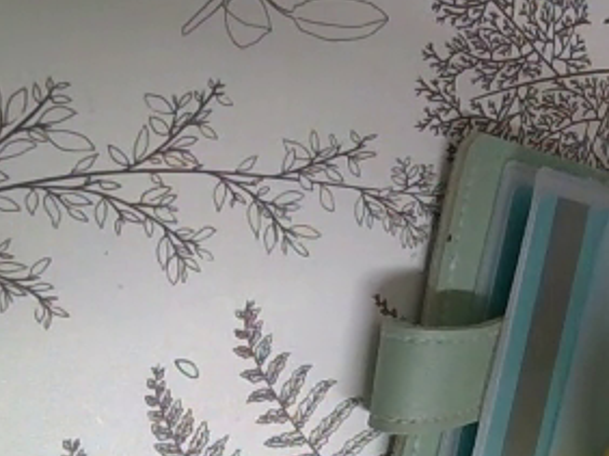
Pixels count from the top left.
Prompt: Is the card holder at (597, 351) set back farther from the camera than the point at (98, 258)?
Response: yes

